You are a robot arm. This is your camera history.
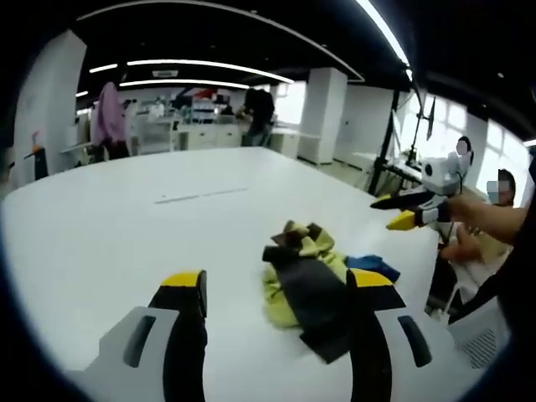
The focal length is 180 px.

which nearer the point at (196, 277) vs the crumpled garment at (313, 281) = point at (196, 277)
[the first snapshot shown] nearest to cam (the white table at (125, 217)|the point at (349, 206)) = white table at (125, 217)
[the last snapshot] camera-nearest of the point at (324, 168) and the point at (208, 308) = point at (208, 308)
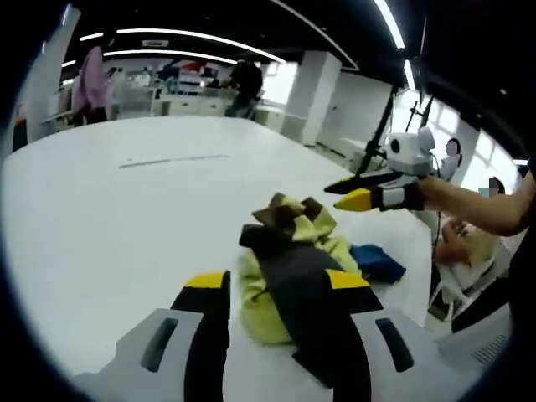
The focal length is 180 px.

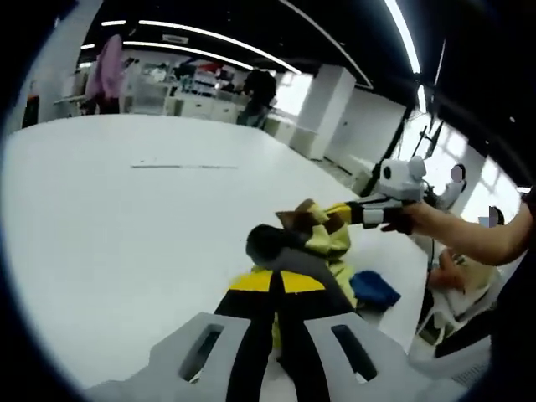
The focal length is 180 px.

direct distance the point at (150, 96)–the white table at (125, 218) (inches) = 82.0
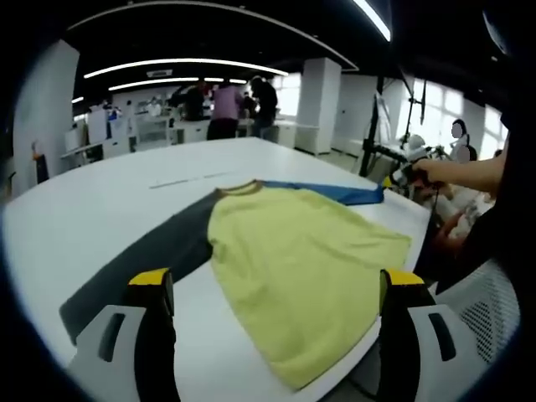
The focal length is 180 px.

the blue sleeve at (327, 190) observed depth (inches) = 20.3
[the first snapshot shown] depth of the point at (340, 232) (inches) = 16.1
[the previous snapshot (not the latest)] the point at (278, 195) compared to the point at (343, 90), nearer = point at (278, 195)
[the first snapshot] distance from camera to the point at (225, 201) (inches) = 18.7
